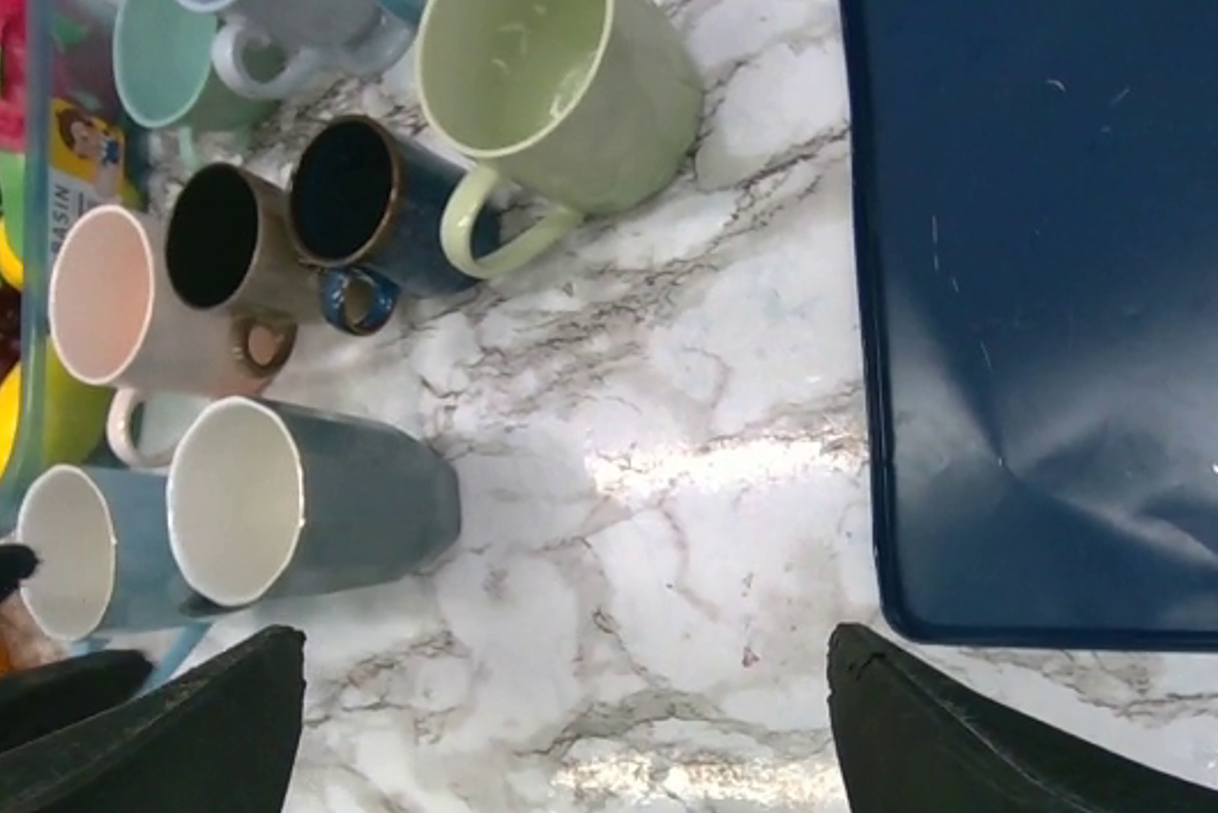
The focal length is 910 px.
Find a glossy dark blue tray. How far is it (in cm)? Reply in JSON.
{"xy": [1092, 148], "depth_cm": 30.7}
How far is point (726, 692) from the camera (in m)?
0.37
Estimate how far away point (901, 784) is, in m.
0.11
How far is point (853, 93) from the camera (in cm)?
34.6
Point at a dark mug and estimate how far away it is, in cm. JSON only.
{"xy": [367, 194], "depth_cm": 41.5}
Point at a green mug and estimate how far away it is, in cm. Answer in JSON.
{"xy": [576, 130], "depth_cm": 32.0}
